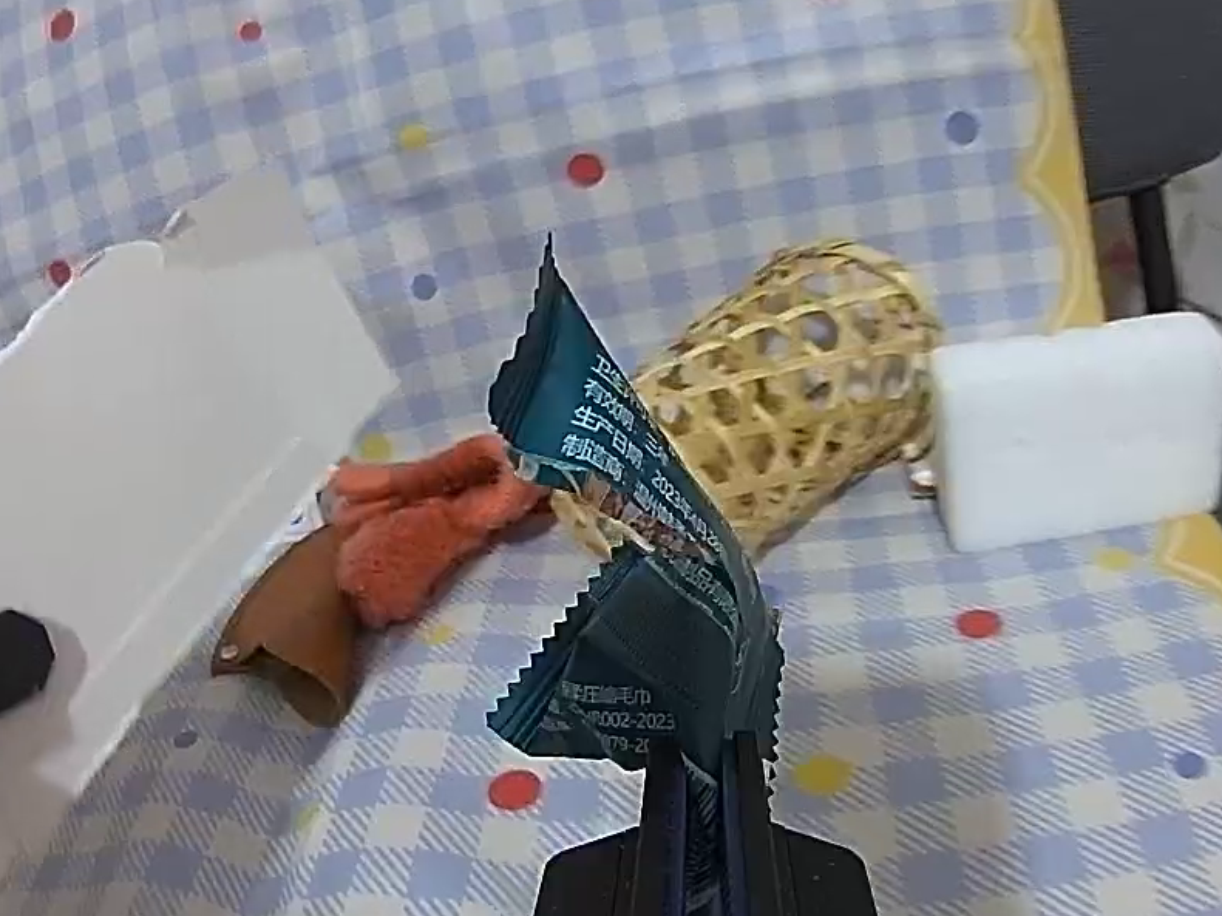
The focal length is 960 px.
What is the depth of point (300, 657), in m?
0.295
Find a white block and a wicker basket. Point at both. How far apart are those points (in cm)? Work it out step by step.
White block: at (1076, 431), depth: about 29.2 cm
Wicker basket: at (793, 382), depth: about 30.7 cm
Difference in the image plane: about 9.3 cm
Depth difference = 30.7 - 29.2 = 1.5 cm
Total distance = sqrt(difference in the image plane^2 + depth difference^2) = sqrt(9.3^2 + 1.5^2) = 9.4 cm
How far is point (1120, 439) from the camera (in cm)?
29.4
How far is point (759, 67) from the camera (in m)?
0.358
